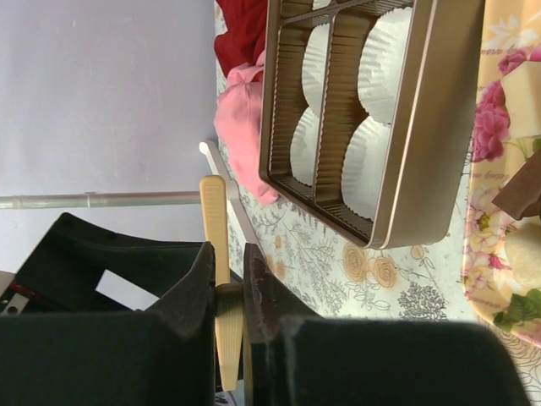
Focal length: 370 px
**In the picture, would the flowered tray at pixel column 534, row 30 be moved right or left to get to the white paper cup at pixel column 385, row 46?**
left

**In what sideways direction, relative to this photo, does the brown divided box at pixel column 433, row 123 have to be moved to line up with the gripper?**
left

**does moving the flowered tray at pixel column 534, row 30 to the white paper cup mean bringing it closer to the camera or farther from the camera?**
farther

